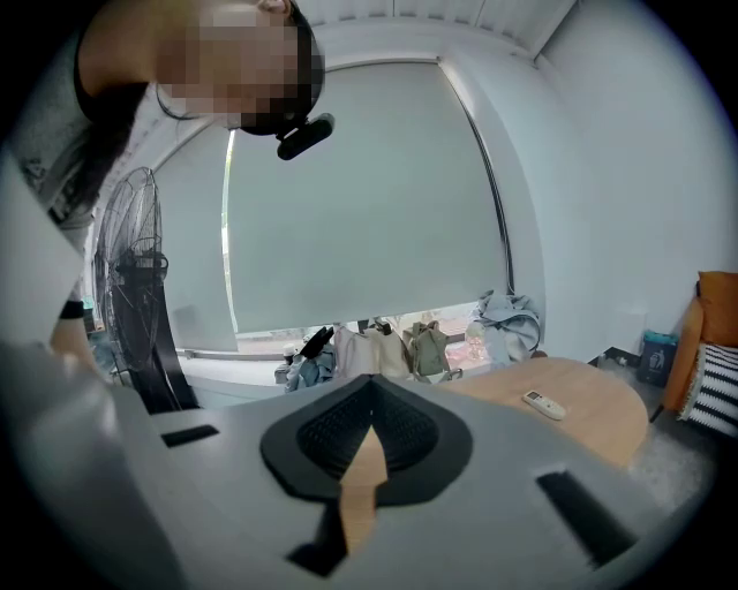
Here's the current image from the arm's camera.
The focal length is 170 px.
- Which of the point at (376,252) and the point at (481,394) is at the front, depth-wise? Tell me briefly.
- It's the point at (481,394).
- How far away does the point at (398,348) sit from the point where this was shot? Tell me briefly.
- 71.0 centimeters, roughly.
- From this vantage point, how far off is the point at (277,262)? Tell me briefly.
- I'd say 95.4 centimeters.
- Next: the point at (358,368) or the point at (472,285), which is closer to the camera? Tell me briefly.
- The point at (358,368) is closer to the camera.
- Please determine how far apart the point at (277,262) and the point at (481,394) are. Tell me briefly.
- That's roughly 115.0 centimeters.
- Measure the straight-line distance from the point at (376,252) to the point at (472,285). Tell me briefly.
- 58.6 centimeters
- For the log: distance between the point at (358,368) and the point at (398,348)? Tell me briefly.
- Somewhere around 19.7 centimeters.
- distance from camera to the point at (495,394)? Tell me briefly.
- Approximately 42.1 centimeters.
